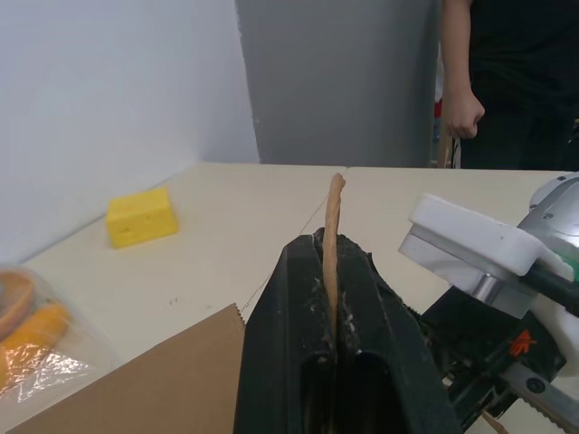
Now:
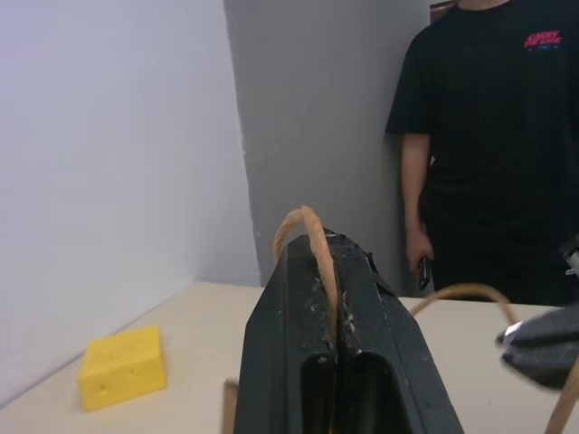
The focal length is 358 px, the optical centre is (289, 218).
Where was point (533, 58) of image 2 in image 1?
out of view
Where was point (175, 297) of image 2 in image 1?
[181, 172]
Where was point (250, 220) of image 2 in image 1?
[249, 105]
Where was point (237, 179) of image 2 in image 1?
[235, 62]
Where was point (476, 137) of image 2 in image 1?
[478, 14]
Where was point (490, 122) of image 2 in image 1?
out of view
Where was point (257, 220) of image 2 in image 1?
[256, 105]
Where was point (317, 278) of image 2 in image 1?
on the gripper
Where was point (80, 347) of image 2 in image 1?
[102, 208]
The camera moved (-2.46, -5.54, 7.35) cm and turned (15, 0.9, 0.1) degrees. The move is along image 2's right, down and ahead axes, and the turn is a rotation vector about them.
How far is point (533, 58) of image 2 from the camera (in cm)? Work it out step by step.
Match in image 1: out of view, so can't triangulate
Estimated depth ≈ 81.7 cm
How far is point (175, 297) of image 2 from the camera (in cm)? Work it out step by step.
Match in image 1: (181, 172)
Lens distortion: small
Without the rotation = (181, 172) rotated by (-15, -0.9, -0.1) degrees = (175, 266)
Disparity in y = 266 - 297 = -31 px
Pixels from centre = 266 - 218 = 48 px
Depth = (focal length · move down - pixels from centre · move ahead) / disparity = (358 · (-5.54) - 48 · 7.35) / (-31) = (-1983.32 - 352.8) / (-31) = -2336.12 / (-31) = 75.4 cm
